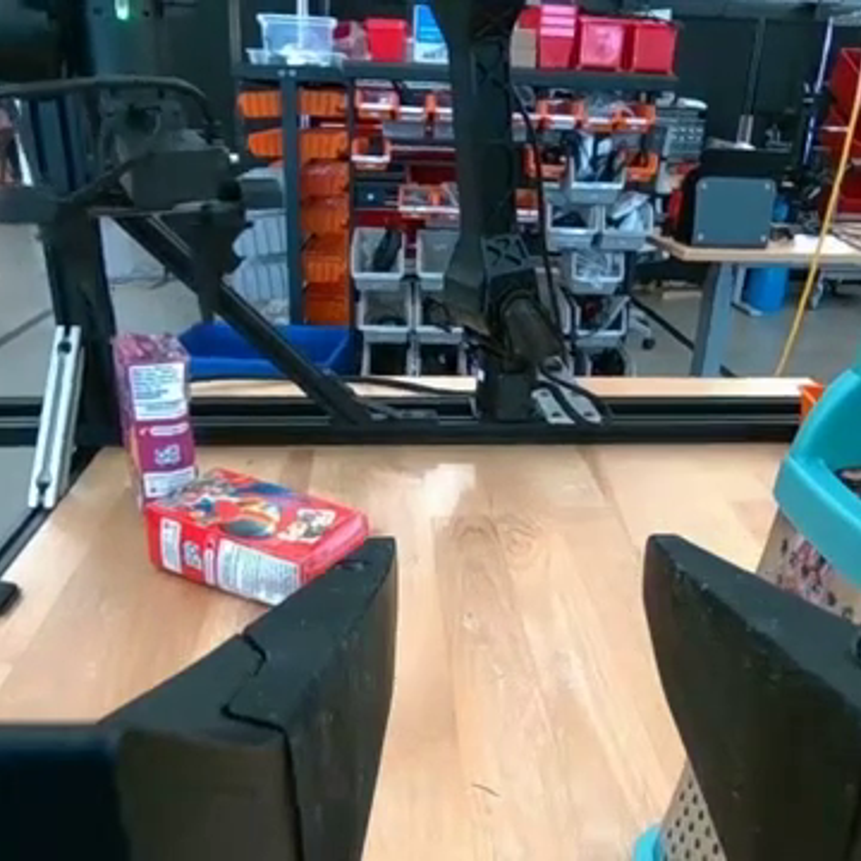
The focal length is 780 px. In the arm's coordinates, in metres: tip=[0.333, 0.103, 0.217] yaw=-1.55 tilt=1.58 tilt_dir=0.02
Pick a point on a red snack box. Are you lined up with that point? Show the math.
Red snack box: pixel (252, 536)
Spot straight below the gripper: below the picture
Offset right in the picture ≈ -0.130 m
Offset up in the picture ≈ 0.324 m
Picture right, in the arm's axes = (cos(yaw), sin(yaw)) = (cos(-1.55), sin(-1.55)) = (0.021, -1.000)
Picture up, in the arm's axes = (-sin(yaw), cos(yaw)) = (1.000, 0.021)
Move = offset right × picture right + offset up × picture up = -0.130 × (0.021, -1.000) + 0.324 × (1.000, 0.021) = (0.321, 0.137) m
New position = tip + move = (0.333, 0.103) + (0.321, 0.137) = (0.654, 0.240) m
Distance to move = √(0.321² + 0.137²) = 0.349 m
Lined up (within 0.02 m)? 0.349 ≥ 0.02, so no
